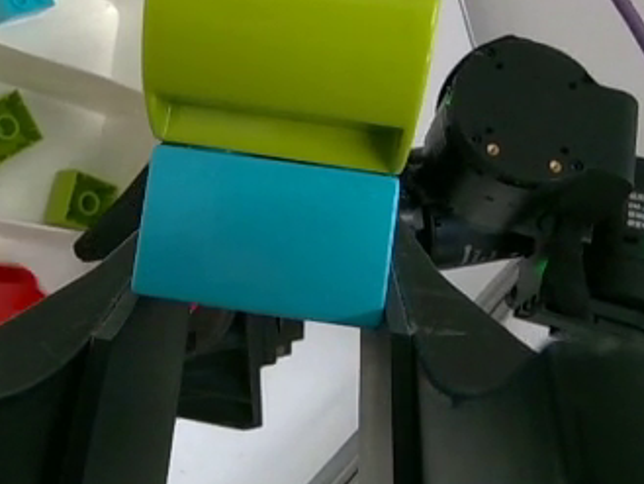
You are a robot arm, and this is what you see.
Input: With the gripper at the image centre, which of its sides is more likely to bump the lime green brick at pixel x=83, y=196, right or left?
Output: left
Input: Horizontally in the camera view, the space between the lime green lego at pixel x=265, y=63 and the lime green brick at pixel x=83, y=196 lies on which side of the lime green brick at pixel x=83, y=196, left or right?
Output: right
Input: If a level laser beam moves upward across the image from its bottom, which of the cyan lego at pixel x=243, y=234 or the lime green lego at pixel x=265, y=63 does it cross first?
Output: the cyan lego
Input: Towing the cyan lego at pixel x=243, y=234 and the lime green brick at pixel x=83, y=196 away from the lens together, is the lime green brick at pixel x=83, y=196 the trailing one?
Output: no
